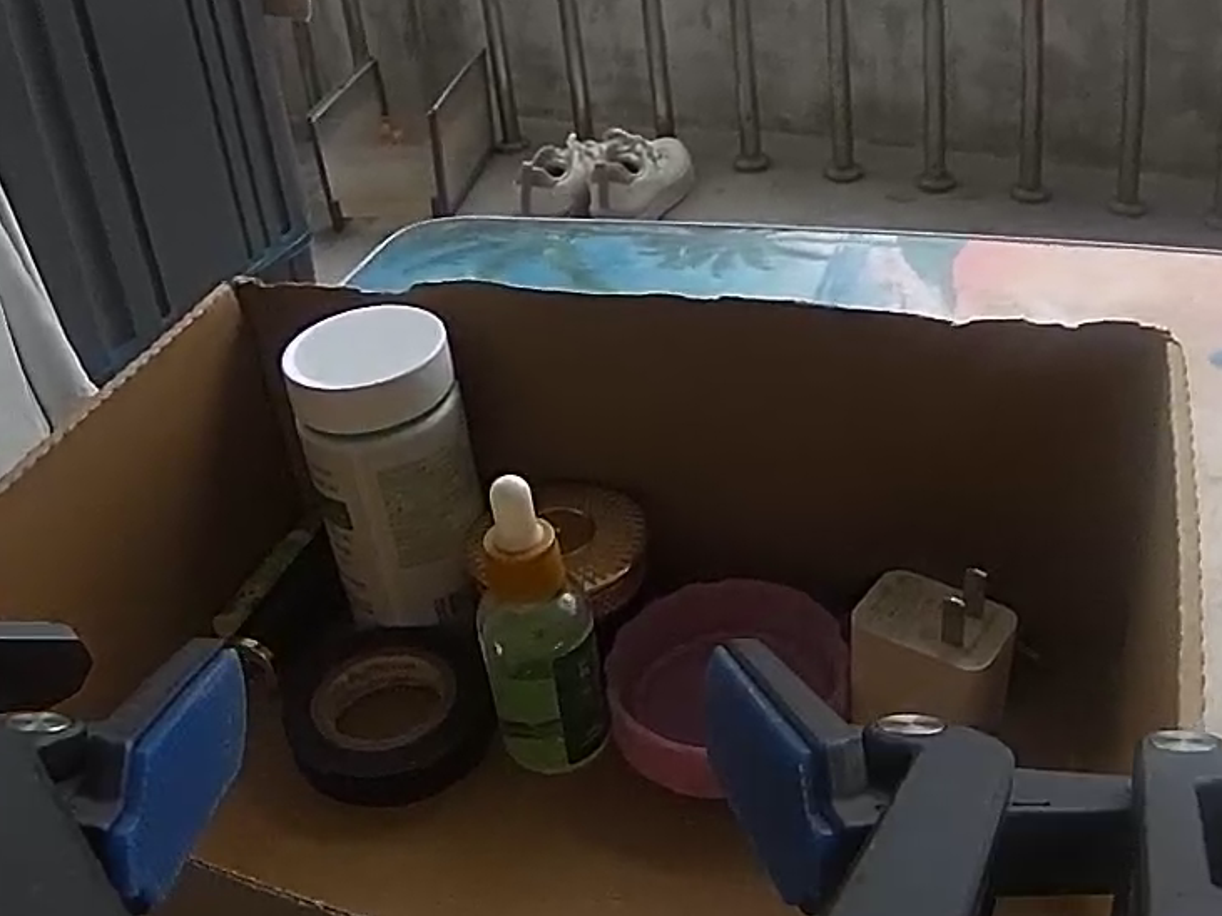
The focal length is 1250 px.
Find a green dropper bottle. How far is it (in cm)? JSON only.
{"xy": [535, 634], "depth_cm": 30.7}
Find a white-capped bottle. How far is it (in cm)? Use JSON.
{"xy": [381, 465], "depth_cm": 33.2}
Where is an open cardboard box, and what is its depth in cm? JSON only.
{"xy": [89, 448], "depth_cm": 33.5}
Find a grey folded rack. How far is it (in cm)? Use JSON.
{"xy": [89, 30], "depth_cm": 122.2}
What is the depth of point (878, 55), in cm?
166.6
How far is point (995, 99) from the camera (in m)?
1.599
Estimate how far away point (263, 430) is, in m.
0.392
